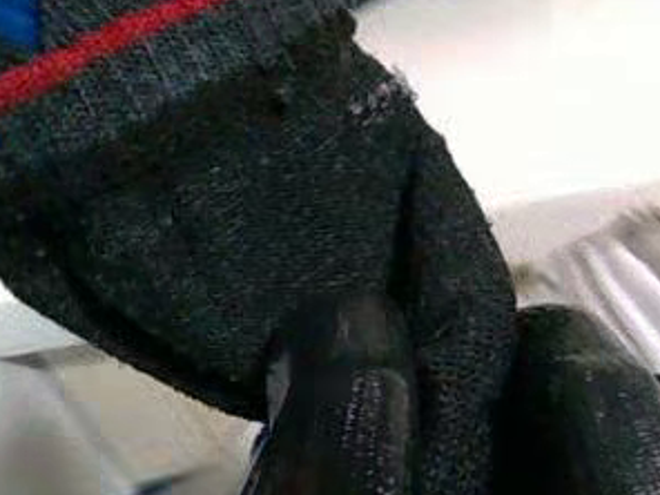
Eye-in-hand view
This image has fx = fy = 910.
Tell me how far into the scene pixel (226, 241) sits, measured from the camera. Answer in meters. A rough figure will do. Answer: 0.11 m.
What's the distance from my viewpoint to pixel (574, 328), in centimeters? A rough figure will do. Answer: 9 cm.
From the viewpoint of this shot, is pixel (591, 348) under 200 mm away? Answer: Yes.
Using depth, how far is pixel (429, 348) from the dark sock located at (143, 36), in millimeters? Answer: 44 mm.
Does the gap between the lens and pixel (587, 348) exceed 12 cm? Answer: No.
